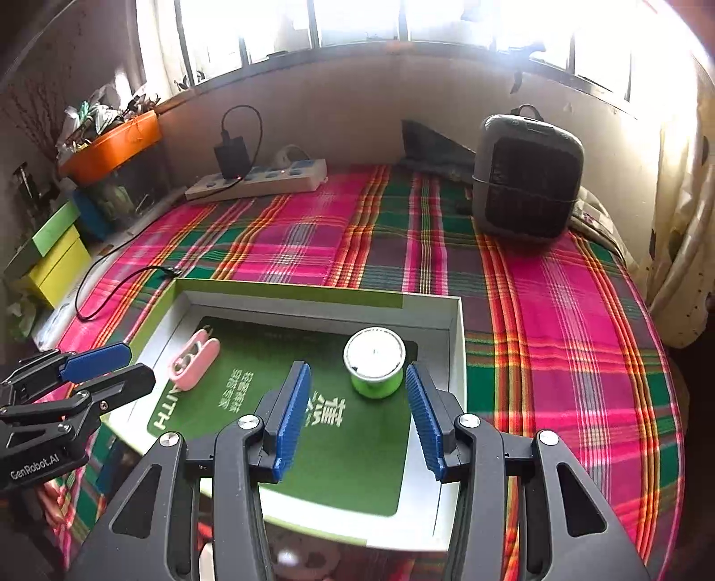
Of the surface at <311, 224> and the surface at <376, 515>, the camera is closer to the surface at <376, 515>.
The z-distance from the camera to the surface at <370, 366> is 0.146 m.
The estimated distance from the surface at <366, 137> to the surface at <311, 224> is 0.218 m.
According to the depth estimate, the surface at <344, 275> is 0.249 m from the camera.
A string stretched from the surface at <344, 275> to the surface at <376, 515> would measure 0.194 m.
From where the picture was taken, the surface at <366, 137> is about 0.401 m away.
